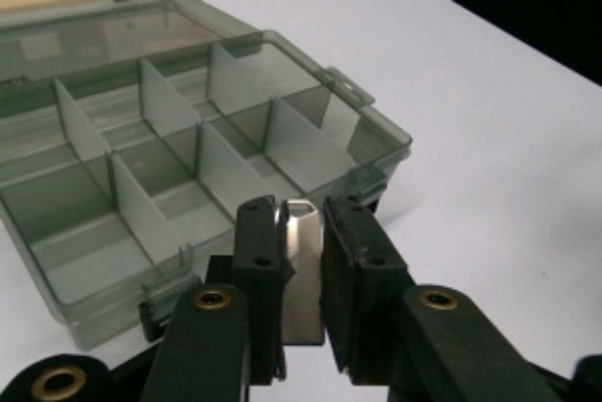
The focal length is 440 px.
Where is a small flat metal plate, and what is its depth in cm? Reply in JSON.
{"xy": [302, 268], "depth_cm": 9.5}
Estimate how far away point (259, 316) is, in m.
0.080
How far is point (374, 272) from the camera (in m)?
0.077
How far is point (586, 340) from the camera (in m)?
0.228
